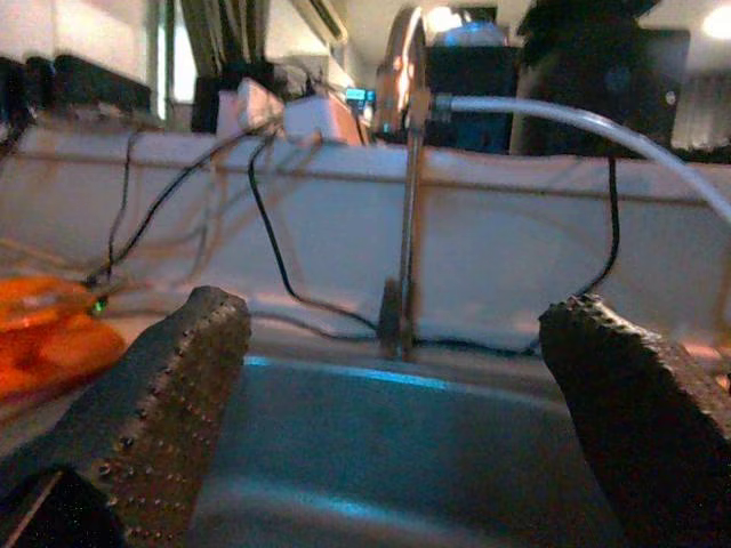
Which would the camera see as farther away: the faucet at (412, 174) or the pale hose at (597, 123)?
The faucet
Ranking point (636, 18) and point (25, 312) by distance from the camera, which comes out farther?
Point (636, 18)
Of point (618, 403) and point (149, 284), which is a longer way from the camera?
Point (149, 284)
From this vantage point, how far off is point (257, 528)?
46.0 cm
